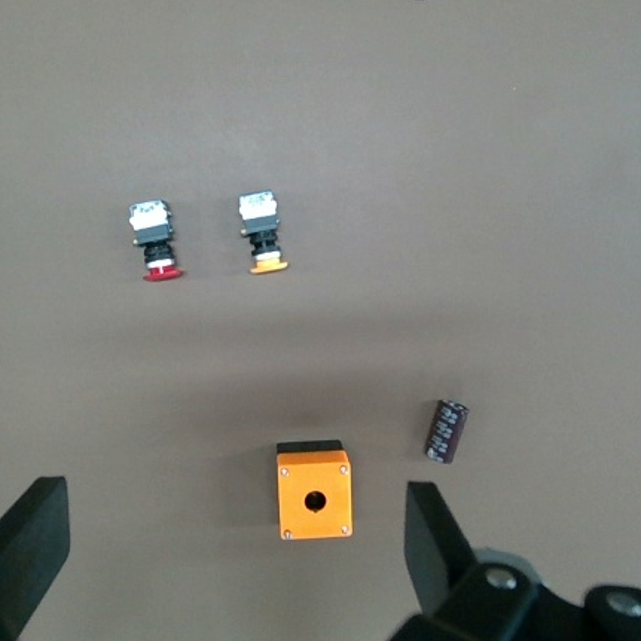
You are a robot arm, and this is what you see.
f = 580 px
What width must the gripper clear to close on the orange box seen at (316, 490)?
74 mm
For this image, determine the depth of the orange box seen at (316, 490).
571 mm
